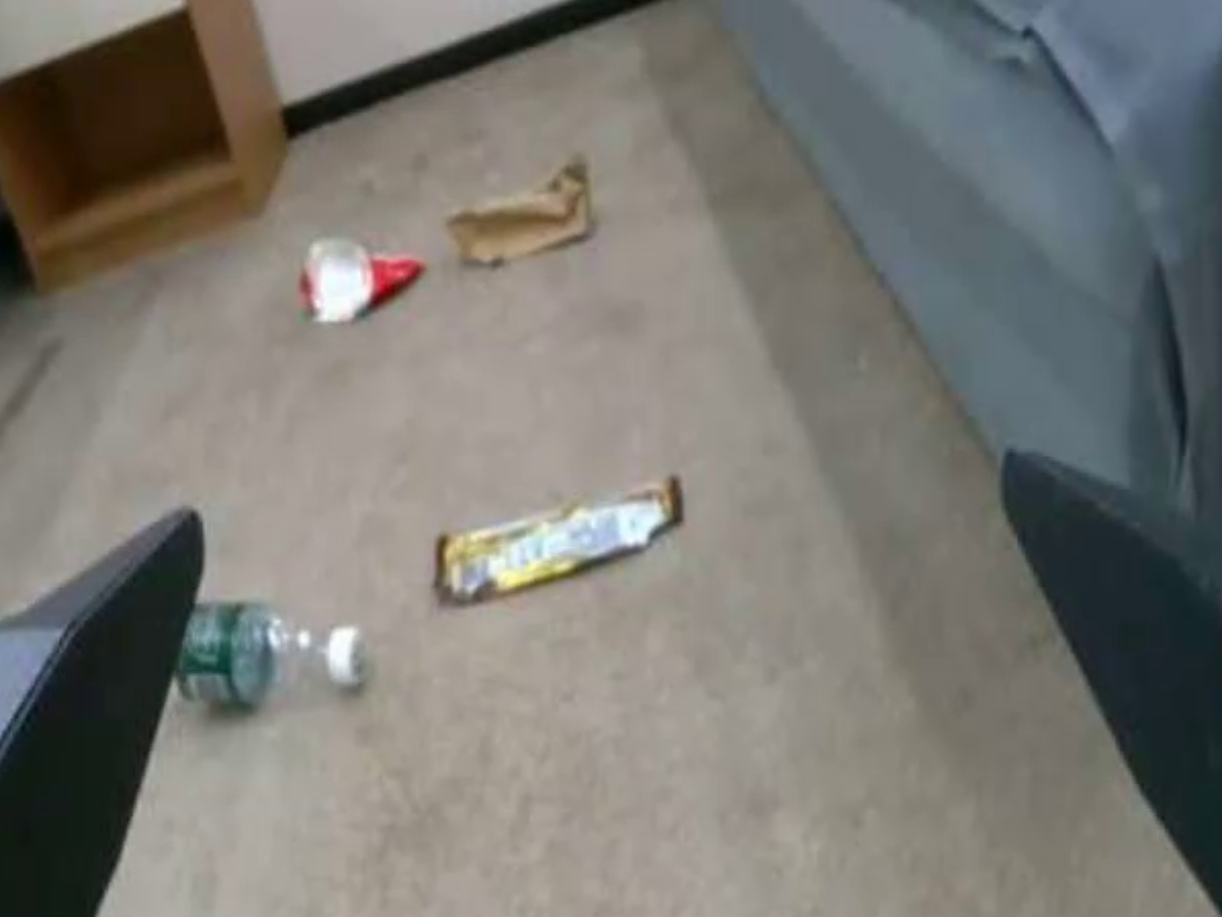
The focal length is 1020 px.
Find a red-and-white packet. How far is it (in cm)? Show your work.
Position in the image: (344, 281)
Opposite edges: (301, 273), (393, 296)
Apparent span = √((393 − 301)² + (296 − 273)²) = 95 px
True span ≈ 12.1 cm
Distance from the camera = focal length × true span / apparent span = 1020 × 12.1 / 95 = 129.9 cm
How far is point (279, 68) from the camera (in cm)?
191.7
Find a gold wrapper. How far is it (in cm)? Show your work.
Position in the image: (543, 547)
Opposite edges: (437, 574), (683, 511)
Apparent span = √((683 − 437)² + (574 − 511)²) = 254 px
True span ≈ 20.5 cm
Distance from the camera = focal length × true span / apparent span = 1020 × 20.5 / 254 = 82.3 cm
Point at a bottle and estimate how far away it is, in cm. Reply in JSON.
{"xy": [242, 645], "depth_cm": 77.0}
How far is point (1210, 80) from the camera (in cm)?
41.0
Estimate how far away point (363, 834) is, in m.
0.670
